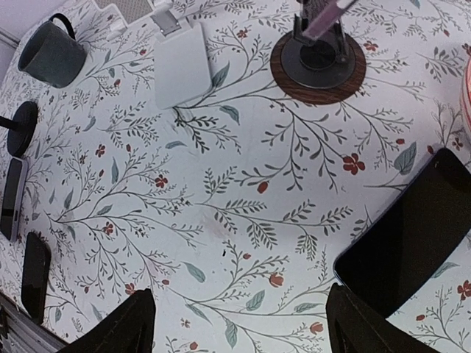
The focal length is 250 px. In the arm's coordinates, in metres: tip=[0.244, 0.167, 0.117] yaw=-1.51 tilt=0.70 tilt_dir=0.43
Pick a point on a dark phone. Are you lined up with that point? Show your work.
Dark phone: pixel (34, 268)
Spot straight below the gripper: (278, 264)
Error right in the image ≈ -0.355 m
Error up in the image ≈ -0.042 m
Image right, in the arm's axes = (cos(yaw), sin(yaw)) = (cos(-1.51), sin(-1.51)) = (0.061, -0.998)
Image up, in the arm's axes = (-sin(yaw), cos(yaw)) = (0.998, 0.061)
Move = error right × image right + error up × image up = -0.355 × (0.061, -0.998) + (-0.042) × (0.998, 0.061) = (-0.064, 0.352) m
Goal = tip + move = (0.244, 0.167) + (-0.064, 0.352) = (0.180, 0.519) m
Length of the move = √((-0.064)² + 0.352²) = 0.358 m
Lined up (within 0.02 m)? 0.358 ≥ 0.02, so no
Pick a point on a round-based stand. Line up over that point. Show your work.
Round-based stand: pixel (307, 73)
Spot straight below the gripper: (278, 264)
Error right in the image ≈ 0.039 m
Error up in the image ≈ 0.163 m
Image right, in the arm's axes = (cos(yaw), sin(yaw)) = (cos(-1.51), sin(-1.51)) = (0.061, -0.998)
Image up, in the arm's axes = (-sin(yaw), cos(yaw)) = (0.998, 0.061)
Move = error right × image right + error up × image up = 0.039 × (0.061, -0.998) + 0.163 × (0.998, 0.061) = (0.165, -0.029) m
Goal = tip + move = (0.244, 0.167) + (0.165, -0.029) = (0.409, 0.138) m
Length of the move = √(0.165² + (-0.029)²) = 0.168 m
Lined up already (within 0.02 m)? 0.168 ≥ 0.02, so no
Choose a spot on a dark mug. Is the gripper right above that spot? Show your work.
Dark mug: pixel (53, 58)
Spot straight below the gripper: (278, 264)
Error right in the image ≈ -0.290 m
Error up in the image ≈ 0.260 m
Image right, in the arm's axes = (cos(yaw), sin(yaw)) = (cos(-1.51), sin(-1.51)) = (0.061, -0.998)
Image up, in the arm's axes = (-sin(yaw), cos(yaw)) = (0.998, 0.061)
Move = error right × image right + error up × image up = -0.290 × (0.061, -0.998) + 0.260 × (0.998, 0.061) = (0.242, 0.305) m
Goal = tip + move = (0.244, 0.167) + (0.242, 0.305) = (0.486, 0.472) m
Length of the move = √(0.242² + 0.305²) = 0.389 m
Lined up (within 0.02 m)? 0.389 ≥ 0.02, so no
